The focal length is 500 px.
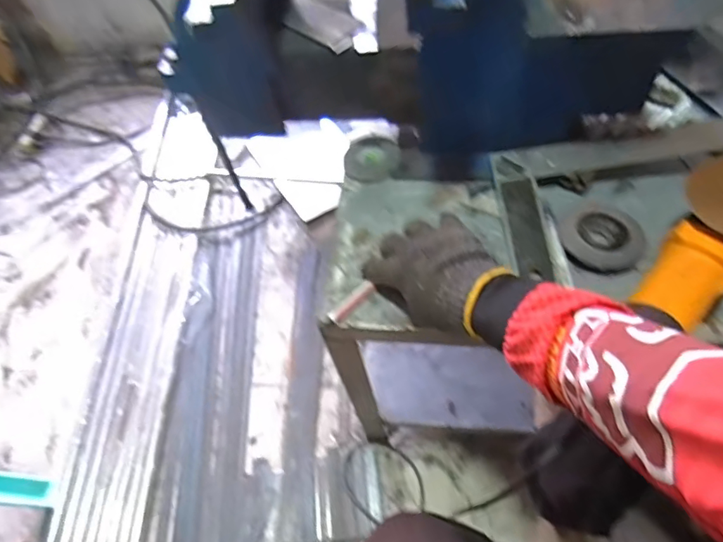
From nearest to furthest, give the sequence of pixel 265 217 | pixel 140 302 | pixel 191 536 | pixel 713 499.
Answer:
pixel 713 499
pixel 191 536
pixel 140 302
pixel 265 217

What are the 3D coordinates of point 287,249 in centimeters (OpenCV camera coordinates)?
(-18.6, -5.6, 125.7)

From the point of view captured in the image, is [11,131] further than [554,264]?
Yes

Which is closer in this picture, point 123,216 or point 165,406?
point 165,406

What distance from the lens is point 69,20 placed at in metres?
1.644

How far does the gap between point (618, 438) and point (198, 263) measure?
3.605 ft

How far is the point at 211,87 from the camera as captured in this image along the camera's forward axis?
2.004 feet

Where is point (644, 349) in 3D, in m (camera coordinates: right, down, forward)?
(0.177, 0.049, 0.309)

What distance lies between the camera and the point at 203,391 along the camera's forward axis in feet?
3.584

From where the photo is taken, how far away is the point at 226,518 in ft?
3.138

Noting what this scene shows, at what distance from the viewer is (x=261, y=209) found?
1348 millimetres

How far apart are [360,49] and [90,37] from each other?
158.4 centimetres

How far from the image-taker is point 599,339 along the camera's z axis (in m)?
0.333

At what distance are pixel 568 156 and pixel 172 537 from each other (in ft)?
3.146

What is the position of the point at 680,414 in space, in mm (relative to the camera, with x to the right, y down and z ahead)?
(175, 78, 271)

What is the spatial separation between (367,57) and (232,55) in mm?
154

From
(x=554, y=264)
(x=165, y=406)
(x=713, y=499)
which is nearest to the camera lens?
(x=713, y=499)

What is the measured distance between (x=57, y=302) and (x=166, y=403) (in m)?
0.440

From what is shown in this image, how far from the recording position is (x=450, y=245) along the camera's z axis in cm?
48.6

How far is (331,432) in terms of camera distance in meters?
1.007

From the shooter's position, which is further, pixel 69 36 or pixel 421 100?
pixel 69 36

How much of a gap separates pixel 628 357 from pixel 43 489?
114.0 centimetres

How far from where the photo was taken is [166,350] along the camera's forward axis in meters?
1.136
